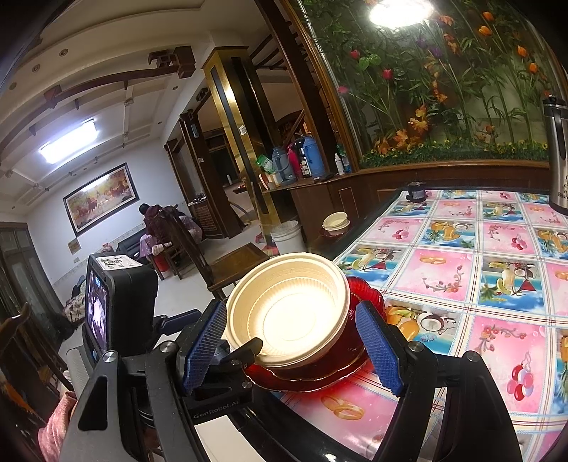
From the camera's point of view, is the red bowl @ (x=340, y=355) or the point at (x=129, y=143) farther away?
The point at (x=129, y=143).
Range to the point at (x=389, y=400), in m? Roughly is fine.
0.16m.
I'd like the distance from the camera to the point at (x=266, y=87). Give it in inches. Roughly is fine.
145in.
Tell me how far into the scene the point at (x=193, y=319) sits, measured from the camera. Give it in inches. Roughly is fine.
9in.
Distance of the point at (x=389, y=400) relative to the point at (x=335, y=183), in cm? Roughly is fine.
158cm.
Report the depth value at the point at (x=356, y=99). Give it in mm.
1272mm.
